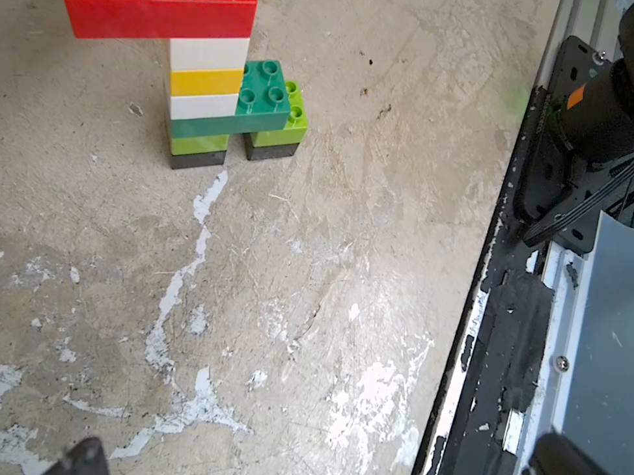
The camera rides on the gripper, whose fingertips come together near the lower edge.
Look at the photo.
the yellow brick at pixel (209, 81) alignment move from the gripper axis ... Left: 0.052 m / up: 0.049 m.
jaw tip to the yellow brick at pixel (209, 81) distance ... 0.154 m.
